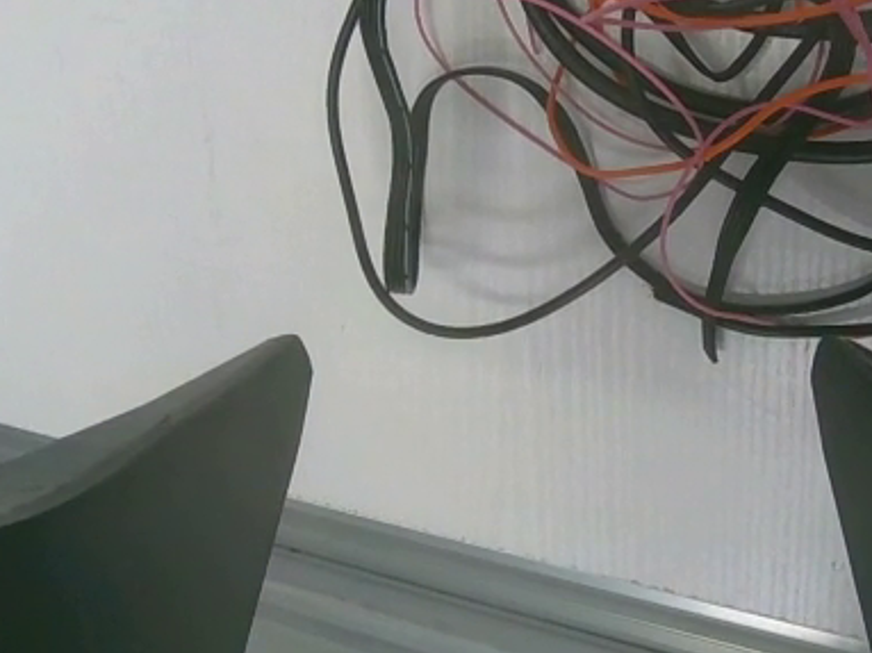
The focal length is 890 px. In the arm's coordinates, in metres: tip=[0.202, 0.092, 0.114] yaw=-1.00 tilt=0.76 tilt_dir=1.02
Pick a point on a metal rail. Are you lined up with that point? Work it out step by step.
Metal rail: at (513, 640)
Where the gripper would land if lowered vertically: (704, 251)
Offset right in the image ≈ -0.064 m
Offset up in the image ≈ -0.144 m
Image right, in the arm's axes = (cos(yaw), sin(yaw)) = (cos(-1.00), sin(-1.00)) = (0.540, -0.841)
Image up, in the arm's axes = (-sin(yaw), cos(yaw)) = (0.841, 0.540)
Move = offset right × image right + offset up × image up = -0.064 × (0.540, -0.841) + (-0.144) × (0.841, 0.540) = (-0.156, -0.024) m
Target = tip + move = (0.202, 0.092) + (-0.156, -0.024) = (0.046, 0.068) m
Length of the move = √((-0.156)² + (-0.024)²) = 0.158 m
Lined up (within 0.02 m)? 0.158 ≥ 0.02, so no
